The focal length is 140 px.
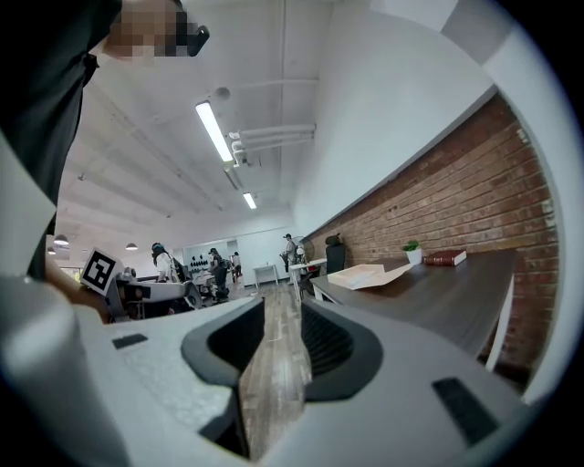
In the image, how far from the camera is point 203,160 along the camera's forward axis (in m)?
2.68

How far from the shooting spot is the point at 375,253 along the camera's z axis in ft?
4.61

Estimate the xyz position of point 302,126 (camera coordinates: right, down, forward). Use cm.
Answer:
(24.2, -165.3, 182.1)

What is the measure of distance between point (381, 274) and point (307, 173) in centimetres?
250.6

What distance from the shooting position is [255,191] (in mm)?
4110

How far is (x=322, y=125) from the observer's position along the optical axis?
1622mm

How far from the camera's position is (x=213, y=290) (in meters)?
2.84

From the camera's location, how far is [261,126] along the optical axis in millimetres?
2125

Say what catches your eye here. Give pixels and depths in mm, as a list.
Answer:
- box (370, 275): 832 mm

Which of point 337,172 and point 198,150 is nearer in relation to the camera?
point 337,172

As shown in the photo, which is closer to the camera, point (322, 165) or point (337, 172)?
point (337, 172)

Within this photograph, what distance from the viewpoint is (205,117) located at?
1345 mm

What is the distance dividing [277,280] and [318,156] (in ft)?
14.16

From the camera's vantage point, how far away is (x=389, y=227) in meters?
1.15

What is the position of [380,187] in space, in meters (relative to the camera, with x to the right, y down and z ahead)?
(0.905, -0.441, 1.146)

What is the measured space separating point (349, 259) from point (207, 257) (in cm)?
498.0

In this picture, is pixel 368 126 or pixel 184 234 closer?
pixel 368 126

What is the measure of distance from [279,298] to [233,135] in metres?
3.39
